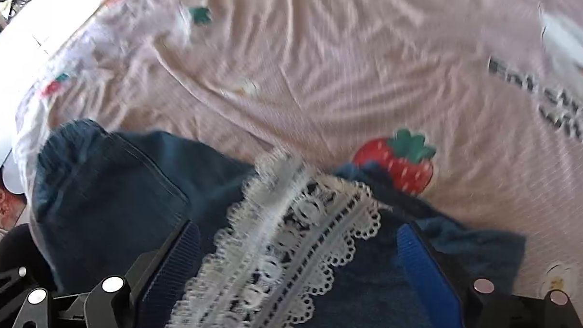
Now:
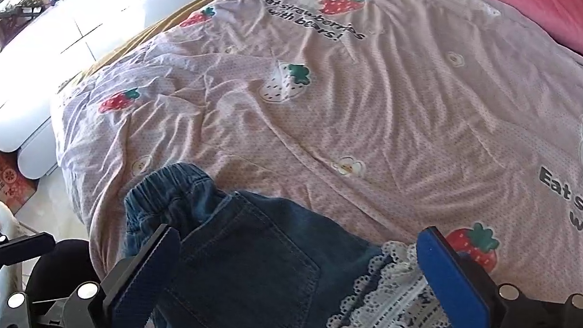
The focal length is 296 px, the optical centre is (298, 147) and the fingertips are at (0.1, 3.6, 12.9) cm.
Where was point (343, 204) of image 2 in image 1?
[230, 128]
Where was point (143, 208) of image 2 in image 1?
[44, 167]
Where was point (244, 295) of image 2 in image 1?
[123, 239]
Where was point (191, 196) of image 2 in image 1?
[78, 145]
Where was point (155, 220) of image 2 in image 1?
[52, 175]
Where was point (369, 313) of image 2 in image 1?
[236, 247]
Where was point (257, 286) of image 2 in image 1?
[134, 227]
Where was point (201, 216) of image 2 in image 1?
[82, 161]
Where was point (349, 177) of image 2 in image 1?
[238, 100]
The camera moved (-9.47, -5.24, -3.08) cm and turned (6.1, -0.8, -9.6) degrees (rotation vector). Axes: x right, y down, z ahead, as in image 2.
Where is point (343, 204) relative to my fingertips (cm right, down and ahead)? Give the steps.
Match in image 1: (230, 128)
Lens distortion: small
Corrected for the turn = (230, 128) rotated by (-6.1, 0.8, 9.6) degrees = (236, 149)
Disparity in x = 236 − 343 = -107 px
Pixels from centre = 236 − 298 = -62 px
Depth = (focal length × move right − pixels from centre × move ahead) ÷ disparity = (296 × (-9.47) − (-62) × (-3.08)) ÷ (-107) = (-2803.12 − 190.96) ÷ (-107) = -2994.08 ÷ (-107) = 28.0 cm
Right of the camera ≈ 4.4 cm
Down from the camera ≈ 5.5 cm
Offset = (right, down, depth) − fingertips = (4.4, 5.5, 28.0) − (0.1, 3.6, 12.9) = (4.3, 1.9, 15.1) cm
Between the fingers? no
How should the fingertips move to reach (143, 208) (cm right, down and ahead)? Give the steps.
Match in image 1: (44, 167)
Lens distortion: too large to triangulate
Estimated depth ≈ 22.4 cm
Right of the camera ≈ -13.2 cm
Down from the camera ≈ 5.2 cm
Offset = (right, down, depth) − fingertips = (-13.2, 5.2, 22.4) − (0.1, 3.6, 12.9) = (-13.3, 1.6, 9.5) cm
Between the fingers? no
